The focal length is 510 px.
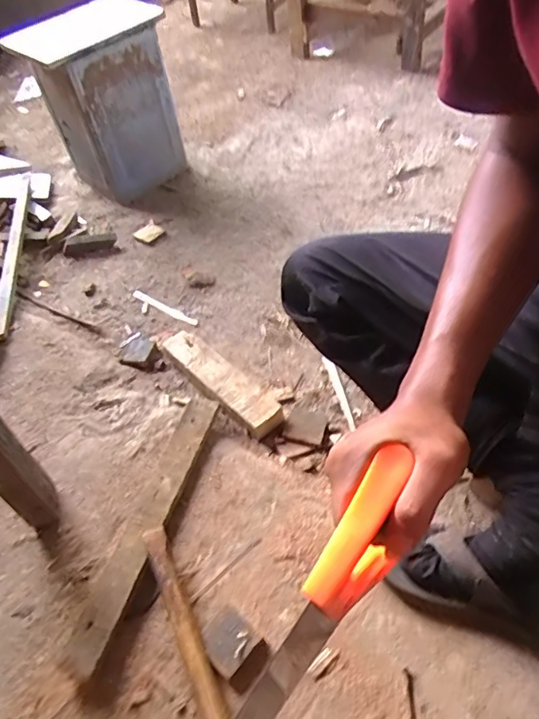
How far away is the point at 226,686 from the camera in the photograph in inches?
20.99

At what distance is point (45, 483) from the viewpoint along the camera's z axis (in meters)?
0.68

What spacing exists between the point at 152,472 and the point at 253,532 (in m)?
0.17

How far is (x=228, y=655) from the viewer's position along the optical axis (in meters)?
0.55

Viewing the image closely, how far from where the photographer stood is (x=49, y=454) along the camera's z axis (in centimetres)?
76.3

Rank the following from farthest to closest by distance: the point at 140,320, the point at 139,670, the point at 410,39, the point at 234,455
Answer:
the point at 410,39, the point at 140,320, the point at 234,455, the point at 139,670

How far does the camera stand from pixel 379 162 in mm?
1327

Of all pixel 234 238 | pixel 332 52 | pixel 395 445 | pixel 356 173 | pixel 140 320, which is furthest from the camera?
pixel 332 52

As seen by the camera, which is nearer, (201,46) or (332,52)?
(332,52)

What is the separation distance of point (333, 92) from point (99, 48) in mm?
884

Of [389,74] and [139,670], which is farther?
[389,74]

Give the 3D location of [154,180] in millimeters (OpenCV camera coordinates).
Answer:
(-299, -467, 1330)

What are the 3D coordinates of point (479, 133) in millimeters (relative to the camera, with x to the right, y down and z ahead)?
(561, -604, 1364)

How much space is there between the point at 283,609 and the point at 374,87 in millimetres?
1620

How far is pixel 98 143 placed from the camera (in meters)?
1.21

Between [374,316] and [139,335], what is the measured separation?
534mm

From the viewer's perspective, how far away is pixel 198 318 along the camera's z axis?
3.214 ft

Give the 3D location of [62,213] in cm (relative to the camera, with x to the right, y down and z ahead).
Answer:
(-52.1, -36.7, 128.6)

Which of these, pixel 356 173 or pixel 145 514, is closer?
pixel 145 514

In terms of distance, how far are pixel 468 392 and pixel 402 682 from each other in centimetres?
35.8

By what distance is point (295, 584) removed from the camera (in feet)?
1.99

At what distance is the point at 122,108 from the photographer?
1148 millimetres

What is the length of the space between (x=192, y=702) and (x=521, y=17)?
0.64 meters
